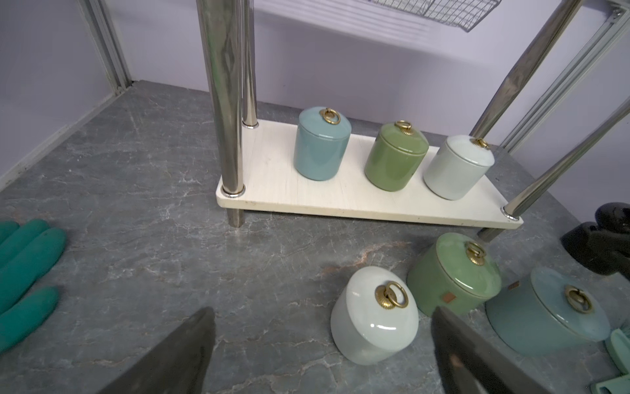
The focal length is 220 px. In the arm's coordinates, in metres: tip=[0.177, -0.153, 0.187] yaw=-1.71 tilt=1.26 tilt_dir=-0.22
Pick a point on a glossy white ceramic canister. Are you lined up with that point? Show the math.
Glossy white ceramic canister: at (375, 311)
Where the gripper would land if lowered vertically: (275, 382)
Offset right in the picture: about 0.077 m
Offset up in the picture: about 0.041 m
Picture right, in the arm's axes = (cos(yaw), sin(yaw)) = (cos(-1.71), sin(-1.71)) = (-0.139, -0.990)
Picture up, in the arm's axes = (-sin(yaw), cos(yaw)) = (0.990, -0.139)
Move = offset right * picture right + offset up * picture up = 0.077 * (-0.139, -0.990) + 0.041 * (0.990, -0.139) = (0.030, -0.082) m
Goal = tip + move = (0.177, -0.153) + (0.030, -0.082) = (0.207, -0.235) m
Distance to move = sqrt(0.030^2 + (-0.082)^2) = 0.087 m
Lined up (within 0.02 m)? 0.087 >= 0.02, so no
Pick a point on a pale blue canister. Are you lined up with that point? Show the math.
Pale blue canister: at (325, 129)
Where the gripper would land if lowered vertically: (275, 382)
Offset right in the picture: about 0.020 m
Offset up in the picture: about 0.230 m
Picture right, in the arm's axes = (cos(yaw), sin(yaw)) = (cos(-1.71), sin(-1.71)) = (-0.139, -0.990)
Picture up, in the arm's axes = (-sin(yaw), cos(yaw)) = (0.990, -0.139)
Move = offset right * picture right + offset up * picture up = 0.020 * (-0.139, -0.990) + 0.230 * (0.990, -0.139) = (0.225, -0.052) m
Goal = tip + move = (0.177, -0.153) + (0.225, -0.052) = (0.402, -0.205) m
Distance to move = sqrt(0.225^2 + (-0.052)^2) = 0.231 m
Lined up (within 0.02 m)? 0.231 >= 0.02, so no
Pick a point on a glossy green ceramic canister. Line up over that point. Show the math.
Glossy green ceramic canister: at (453, 278)
Where the gripper would land if lowered vertically: (275, 382)
Offset right in the picture: about 0.181 m
Offset up in the picture: about 0.082 m
Picture right, in the arm's axes = (cos(yaw), sin(yaw)) = (cos(-1.71), sin(-1.71)) = (-0.139, -0.990)
Picture up, in the arm's axes = (-sin(yaw), cos(yaw)) = (0.990, -0.139)
Move = offset right * picture right + offset up * picture up = 0.181 * (-0.139, -0.990) + 0.082 * (0.990, -0.139) = (0.056, -0.191) m
Goal = tip + move = (0.177, -0.153) + (0.056, -0.191) = (0.233, -0.344) m
Distance to move = sqrt(0.056^2 + (-0.191)^2) = 0.199 m
Lined up before moving (within 0.02 m)? 0.199 >= 0.02, so no
